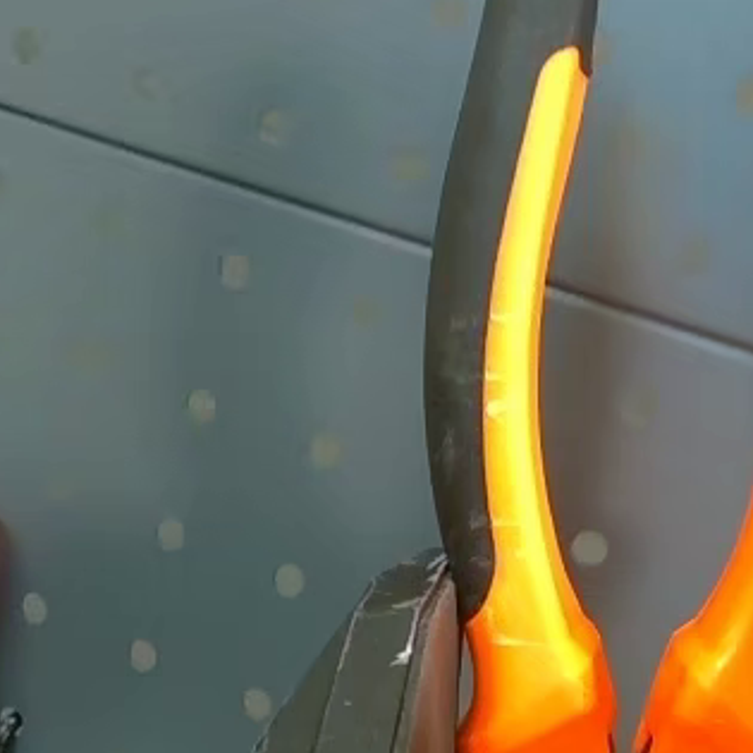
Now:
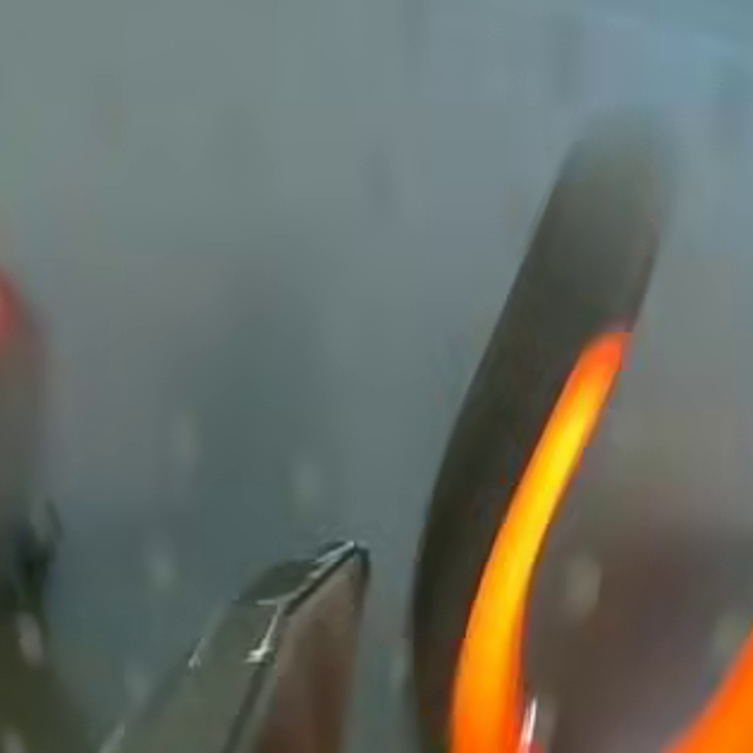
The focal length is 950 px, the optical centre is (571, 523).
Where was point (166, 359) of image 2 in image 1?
[132, 575]
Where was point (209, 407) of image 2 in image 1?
[171, 621]
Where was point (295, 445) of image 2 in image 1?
[251, 660]
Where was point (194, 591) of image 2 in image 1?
out of view
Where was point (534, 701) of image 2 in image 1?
out of view
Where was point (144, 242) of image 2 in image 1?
[115, 469]
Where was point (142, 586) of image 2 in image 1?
out of view
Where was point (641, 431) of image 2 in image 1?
hidden
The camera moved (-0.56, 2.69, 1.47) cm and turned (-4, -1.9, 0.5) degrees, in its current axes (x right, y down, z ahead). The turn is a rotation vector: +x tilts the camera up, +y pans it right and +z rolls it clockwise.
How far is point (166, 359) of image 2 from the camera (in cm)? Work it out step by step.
Match in image 1: (132, 575)
Lens distortion: small
Corrected for the turn = (132, 575) rotated by (4, 1.9, -0.5) degrees = (170, 512)
Parallax in y = 512 − 359 = 153 px
Pixels from centre = 512 − 523 = -11 px
Depth = (focal length × move down − pixels from centre × move ahead) ÷ parallax = (950 × 2.69 − (-11) × 1.47) ÷ 153 = (2555.5 − (-16.17)) ÷ 153 = 2571.67 ÷ 153 = 16.8 cm
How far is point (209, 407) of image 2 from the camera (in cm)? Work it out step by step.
Match in image 1: (171, 621)
Lens distortion: small
Corrected for the turn = (171, 621) rotated by (4, 1.9, -0.5) degrees = (210, 557)
Parallax in y = 557 − 407 = 150 px
Pixels from centre = 557 − 523 = 34 px
Depth = (focal length × move down − pixels from centre × move ahead) ÷ parallax = (950 × 2.69 − 34 × 1.47) ÷ 150 = (2555.5 − 49.98) ÷ 150 = 2505.52 ÷ 150 = 16.7 cm
